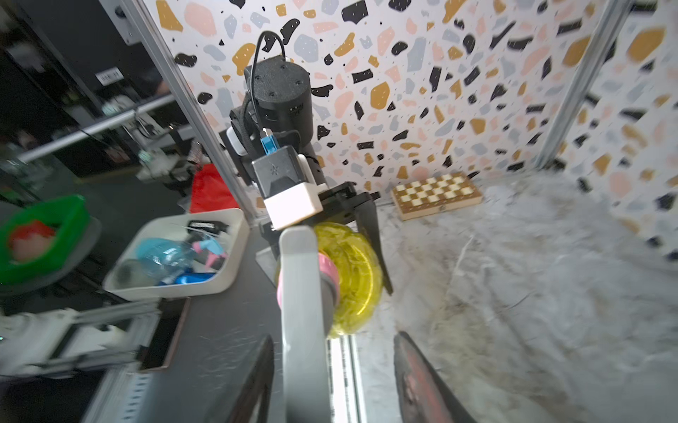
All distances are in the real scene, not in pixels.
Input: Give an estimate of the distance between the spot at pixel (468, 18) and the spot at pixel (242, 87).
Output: 0.560 m
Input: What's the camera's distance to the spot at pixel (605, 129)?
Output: 0.615 m
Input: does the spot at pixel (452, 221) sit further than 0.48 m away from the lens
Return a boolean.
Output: True
